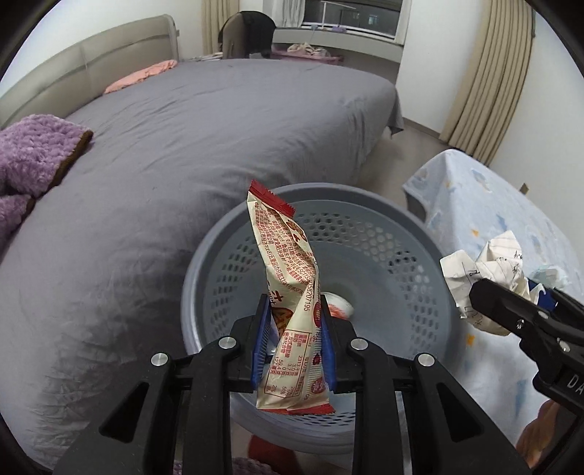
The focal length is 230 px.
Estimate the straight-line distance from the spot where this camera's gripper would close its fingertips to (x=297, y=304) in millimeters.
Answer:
35

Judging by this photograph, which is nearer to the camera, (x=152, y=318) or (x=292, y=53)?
(x=152, y=318)

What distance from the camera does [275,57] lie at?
66.31 inches

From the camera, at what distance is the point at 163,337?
212 millimetres

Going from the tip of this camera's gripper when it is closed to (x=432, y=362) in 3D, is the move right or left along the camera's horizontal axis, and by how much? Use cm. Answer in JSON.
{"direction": "right", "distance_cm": 5.1}

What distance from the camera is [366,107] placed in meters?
0.57

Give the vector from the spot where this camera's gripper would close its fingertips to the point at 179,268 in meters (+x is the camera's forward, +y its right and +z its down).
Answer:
(0.084, -0.120, -0.010)

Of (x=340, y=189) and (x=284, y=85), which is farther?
(x=284, y=85)

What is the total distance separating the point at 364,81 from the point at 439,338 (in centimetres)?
94.1

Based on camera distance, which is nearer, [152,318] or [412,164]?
[152,318]

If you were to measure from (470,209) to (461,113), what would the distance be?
174.1cm

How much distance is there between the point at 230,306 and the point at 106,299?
14.0 centimetres

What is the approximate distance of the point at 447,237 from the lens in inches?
10.85

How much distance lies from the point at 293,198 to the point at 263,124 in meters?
0.19

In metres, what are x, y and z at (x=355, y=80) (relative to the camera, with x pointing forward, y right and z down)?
(0.694, 0.252, -0.656)

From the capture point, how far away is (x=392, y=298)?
0.932 feet

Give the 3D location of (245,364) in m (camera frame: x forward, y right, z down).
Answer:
(0.070, -0.017, 0.042)

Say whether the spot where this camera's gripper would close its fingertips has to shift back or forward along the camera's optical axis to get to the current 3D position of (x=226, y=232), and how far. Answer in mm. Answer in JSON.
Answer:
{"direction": "forward", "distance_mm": 79}

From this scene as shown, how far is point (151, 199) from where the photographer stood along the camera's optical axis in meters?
0.22

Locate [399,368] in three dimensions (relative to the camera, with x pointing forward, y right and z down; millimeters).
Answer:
(67, 39, 46)

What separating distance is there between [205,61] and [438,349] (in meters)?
2.03

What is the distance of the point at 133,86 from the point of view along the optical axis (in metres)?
0.86

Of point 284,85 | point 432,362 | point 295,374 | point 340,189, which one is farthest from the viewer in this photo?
point 284,85

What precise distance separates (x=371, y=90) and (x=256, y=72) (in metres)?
0.46

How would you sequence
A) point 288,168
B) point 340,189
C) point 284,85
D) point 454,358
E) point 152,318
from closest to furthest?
point 454,358
point 152,318
point 340,189
point 288,168
point 284,85

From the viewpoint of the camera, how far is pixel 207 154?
27.5 cm

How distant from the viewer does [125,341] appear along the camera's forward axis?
16.8cm
